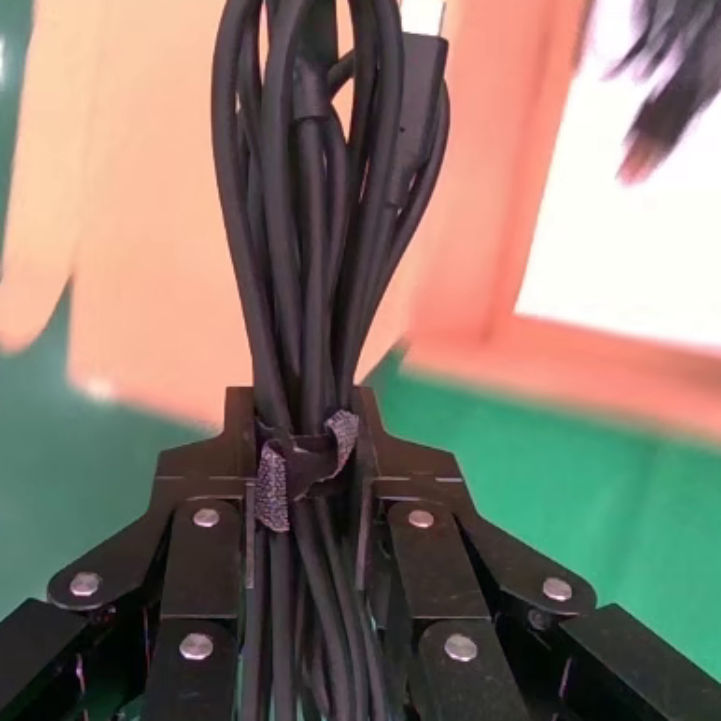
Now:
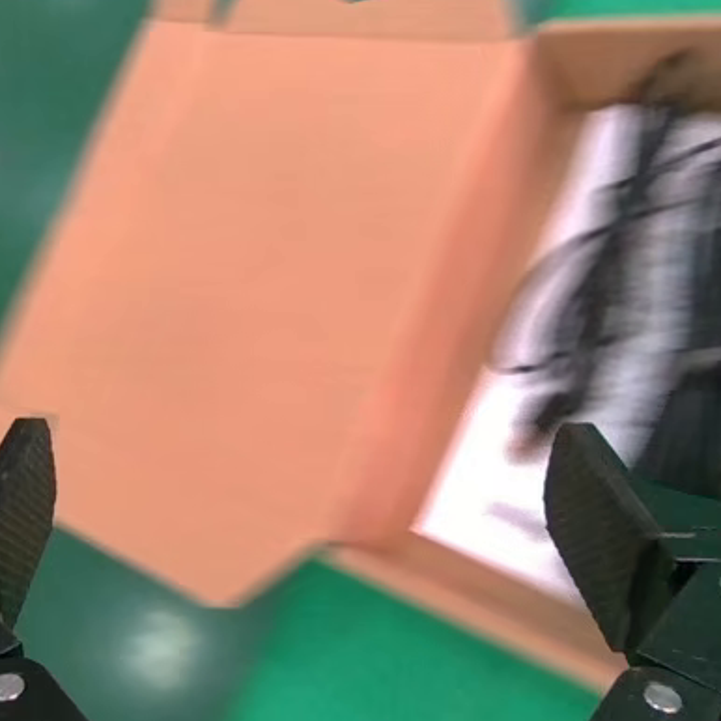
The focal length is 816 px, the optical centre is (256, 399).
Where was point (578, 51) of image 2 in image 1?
out of view
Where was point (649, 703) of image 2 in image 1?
on the gripper
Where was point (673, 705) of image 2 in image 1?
on the gripper
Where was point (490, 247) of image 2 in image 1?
out of view
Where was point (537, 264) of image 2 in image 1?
out of view
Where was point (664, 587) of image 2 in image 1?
on the gripper
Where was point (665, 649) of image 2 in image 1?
on the gripper
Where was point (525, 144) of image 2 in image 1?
out of view
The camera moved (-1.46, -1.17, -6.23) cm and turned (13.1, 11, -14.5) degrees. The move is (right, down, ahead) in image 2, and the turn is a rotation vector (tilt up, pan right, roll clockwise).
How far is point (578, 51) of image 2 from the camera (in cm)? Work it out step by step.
Match in image 1: out of view, so can't triangulate
Estimated depth ≈ 31.8 cm
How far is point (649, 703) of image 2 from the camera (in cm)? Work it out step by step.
Match in image 1: it moves with the camera, so can't triangulate
Estimated depth ≈ 8.2 cm
